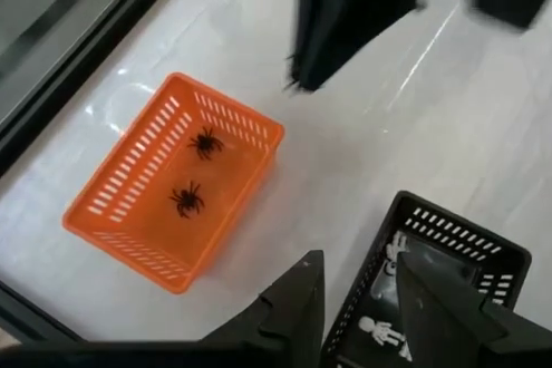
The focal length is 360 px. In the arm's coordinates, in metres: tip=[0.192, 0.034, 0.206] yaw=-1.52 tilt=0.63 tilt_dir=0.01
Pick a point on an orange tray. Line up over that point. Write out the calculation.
Orange tray: at (184, 200)
Going straight down, the gripper lands at: (334, 294)
Error right in the image ≈ -0.136 m
Error up in the image ≈ 0.083 m
Image right, in the arm's axes = (cos(yaw), sin(yaw)) = (cos(-1.52), sin(-1.52)) = (0.051, -0.999)
Image up, in the arm's axes = (-sin(yaw), cos(yaw)) = (0.999, 0.051)
Move = error right * image right + error up * image up = -0.136 * (0.051, -0.999) + 0.083 * (0.999, 0.051) = (0.076, 0.140) m
New position = tip + move = (0.192, 0.034) + (0.076, 0.140) = (0.268, 0.174) m
Length of the move = sqrt(0.076^2 + 0.140^2) = 0.159 m
Already lined up (within 0.02 m)? 0.159 >= 0.02, so no
